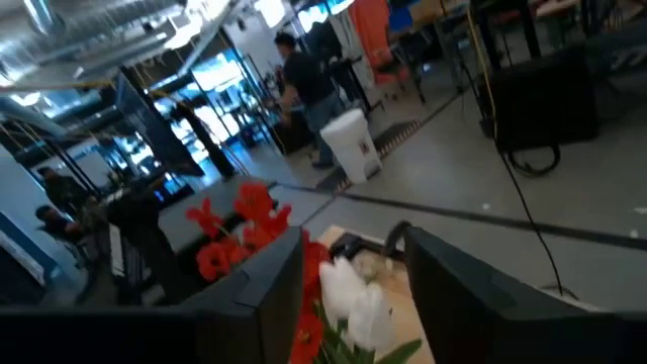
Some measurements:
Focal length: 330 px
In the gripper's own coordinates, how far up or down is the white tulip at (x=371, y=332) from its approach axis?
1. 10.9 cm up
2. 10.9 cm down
2
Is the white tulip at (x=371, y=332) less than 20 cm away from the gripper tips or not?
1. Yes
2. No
1
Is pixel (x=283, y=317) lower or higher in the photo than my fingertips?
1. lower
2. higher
1
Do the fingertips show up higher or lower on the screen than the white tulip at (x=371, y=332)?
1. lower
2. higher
2
